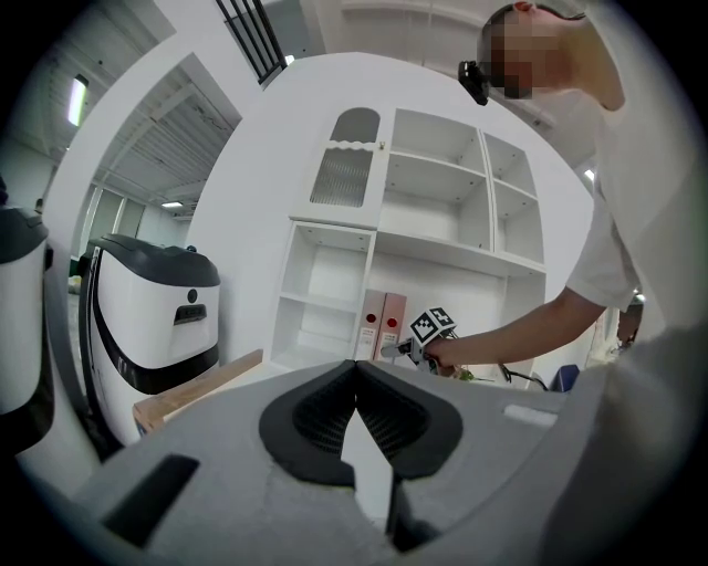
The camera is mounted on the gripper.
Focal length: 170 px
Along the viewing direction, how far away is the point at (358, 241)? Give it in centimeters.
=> Estimated at 60.1 cm.
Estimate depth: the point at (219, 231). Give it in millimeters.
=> It's 868 mm away.
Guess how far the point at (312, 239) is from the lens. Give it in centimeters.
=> Approximately 68.4 cm.
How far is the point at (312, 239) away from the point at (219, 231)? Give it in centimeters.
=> Straight line: 71.3 cm.
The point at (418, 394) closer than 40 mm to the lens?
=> Nope
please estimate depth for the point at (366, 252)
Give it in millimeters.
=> About 757 mm.
